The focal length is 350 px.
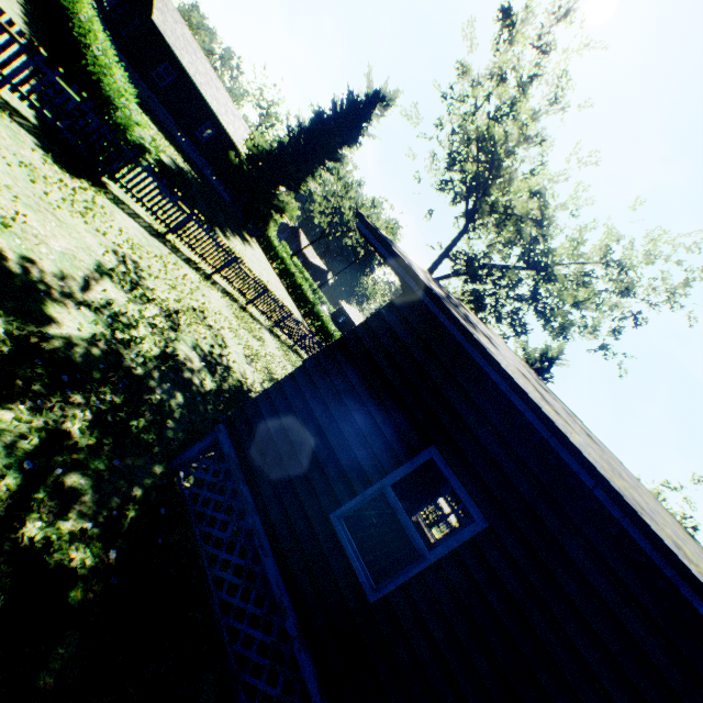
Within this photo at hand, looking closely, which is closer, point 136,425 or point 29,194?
point 136,425

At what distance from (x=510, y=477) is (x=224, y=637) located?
157 inches

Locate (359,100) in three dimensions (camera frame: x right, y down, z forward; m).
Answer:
(0.77, -23.56, 33.00)

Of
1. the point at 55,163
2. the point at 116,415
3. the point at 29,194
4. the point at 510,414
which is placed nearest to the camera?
the point at 510,414

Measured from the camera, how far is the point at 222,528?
564 cm

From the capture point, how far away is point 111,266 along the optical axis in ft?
25.3

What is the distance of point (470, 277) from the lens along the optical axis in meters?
18.3

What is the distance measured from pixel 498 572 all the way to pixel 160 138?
31.6 metres

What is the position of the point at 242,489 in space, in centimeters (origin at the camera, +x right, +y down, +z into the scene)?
(-150, 190, 484)

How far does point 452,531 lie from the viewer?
12617 mm

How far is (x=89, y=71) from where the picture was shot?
12.0m

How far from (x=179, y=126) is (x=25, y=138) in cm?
2937

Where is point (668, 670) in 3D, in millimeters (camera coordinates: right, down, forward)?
(2772, 2791, 3074)

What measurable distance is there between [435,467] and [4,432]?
1264 cm

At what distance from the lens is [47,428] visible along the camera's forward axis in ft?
13.3

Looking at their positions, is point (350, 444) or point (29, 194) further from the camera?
point (29, 194)

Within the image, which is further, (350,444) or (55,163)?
(55,163)

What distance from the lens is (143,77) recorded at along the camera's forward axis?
91.6ft

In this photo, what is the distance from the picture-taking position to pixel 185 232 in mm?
12742

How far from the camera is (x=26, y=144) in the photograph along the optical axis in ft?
25.4

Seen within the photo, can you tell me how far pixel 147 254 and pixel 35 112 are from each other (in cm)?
436

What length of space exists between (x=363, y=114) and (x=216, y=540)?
38.5 meters

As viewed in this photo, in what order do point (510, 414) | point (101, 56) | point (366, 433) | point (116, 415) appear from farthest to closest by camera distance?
point (101, 56) > point (116, 415) > point (366, 433) > point (510, 414)
